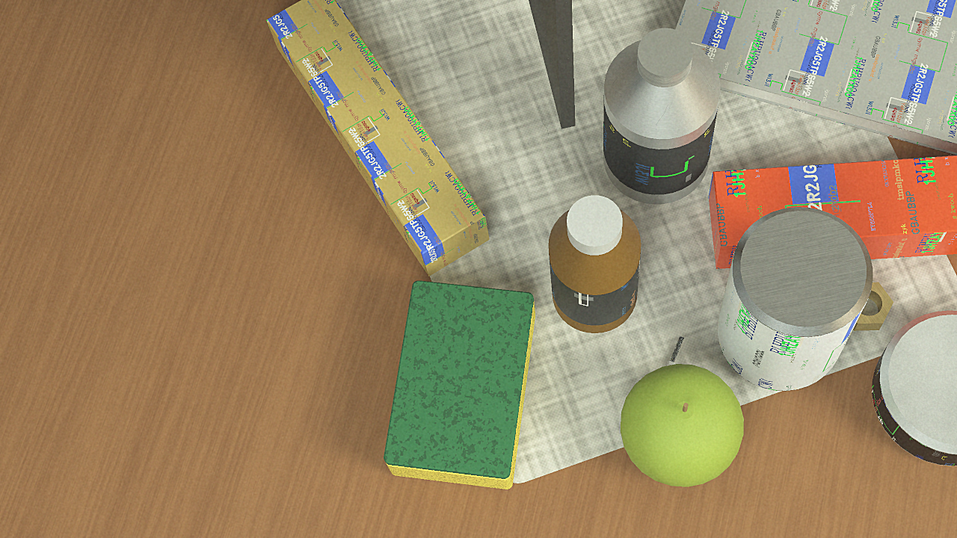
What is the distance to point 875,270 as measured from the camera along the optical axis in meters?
0.897

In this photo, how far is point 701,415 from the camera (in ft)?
2.651

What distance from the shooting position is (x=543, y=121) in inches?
37.36

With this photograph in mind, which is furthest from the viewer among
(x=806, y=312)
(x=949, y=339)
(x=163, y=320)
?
(x=163, y=320)

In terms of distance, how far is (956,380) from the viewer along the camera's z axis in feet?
2.733

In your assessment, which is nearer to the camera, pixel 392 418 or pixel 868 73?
pixel 392 418

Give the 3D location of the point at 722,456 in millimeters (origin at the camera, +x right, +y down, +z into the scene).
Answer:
(134, 104, 814)

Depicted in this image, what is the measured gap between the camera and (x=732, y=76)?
933 millimetres

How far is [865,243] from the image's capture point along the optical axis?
873 millimetres

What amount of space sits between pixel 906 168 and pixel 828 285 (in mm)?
137

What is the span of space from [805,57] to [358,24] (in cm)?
29.2

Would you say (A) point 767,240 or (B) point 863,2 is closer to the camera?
(A) point 767,240

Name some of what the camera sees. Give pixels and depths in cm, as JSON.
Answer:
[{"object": "sponge", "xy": [460, 385], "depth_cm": 85.5}]

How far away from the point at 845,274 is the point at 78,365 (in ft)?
1.520

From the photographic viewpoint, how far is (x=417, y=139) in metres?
0.908

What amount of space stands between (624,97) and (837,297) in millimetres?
165

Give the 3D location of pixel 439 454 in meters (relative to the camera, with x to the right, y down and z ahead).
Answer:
(-0.022, 0.106, 0.841)

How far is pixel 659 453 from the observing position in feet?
2.661
